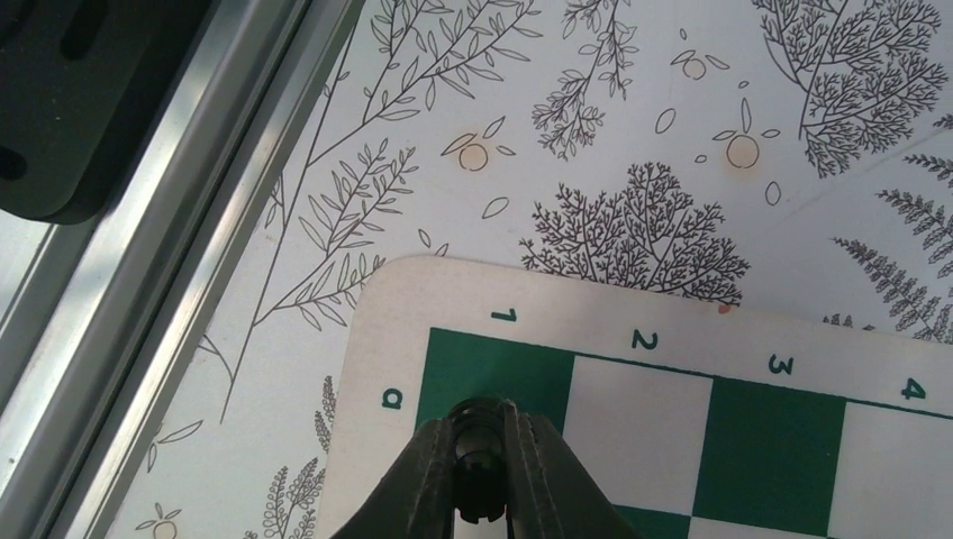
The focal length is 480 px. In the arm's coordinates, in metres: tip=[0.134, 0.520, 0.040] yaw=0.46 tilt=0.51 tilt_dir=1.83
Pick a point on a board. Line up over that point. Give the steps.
Board: pixel (752, 423)
Where the gripper would land: (488, 445)
Offset right in the image ≈ 0.072 m
Offset up in the image ≈ -0.005 m (as if seen from straight overhead; perspective puts the point's pixel above the landing spot)
Image right, in the arm's axes = (cos(yaw), sin(yaw)) = (cos(0.46), sin(0.46)) = (0.896, 0.444)
Image up, in the arm's axes = (-sin(yaw), cos(yaw)) = (-0.444, 0.896)
Move = offset right · image right + offset up · image up = 0.072 · (0.896, 0.444) + (-0.005) · (-0.444, 0.896) = (0.067, 0.027) m
Goal = tip + move = (0.134, 0.520) + (0.067, 0.027) = (0.201, 0.547) m
Length of the move = √(0.067² + 0.027²) = 0.072 m
Lined up already (within 0.02 m)? 0.072 ≥ 0.02, so no
